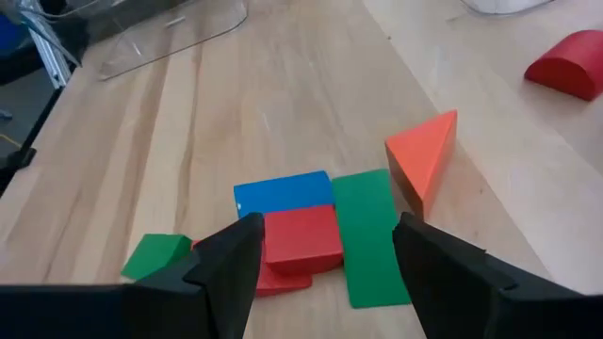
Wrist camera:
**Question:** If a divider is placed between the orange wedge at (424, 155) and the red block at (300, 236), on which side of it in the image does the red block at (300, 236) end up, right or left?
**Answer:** left

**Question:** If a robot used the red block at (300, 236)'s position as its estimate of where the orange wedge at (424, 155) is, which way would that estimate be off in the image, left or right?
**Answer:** left

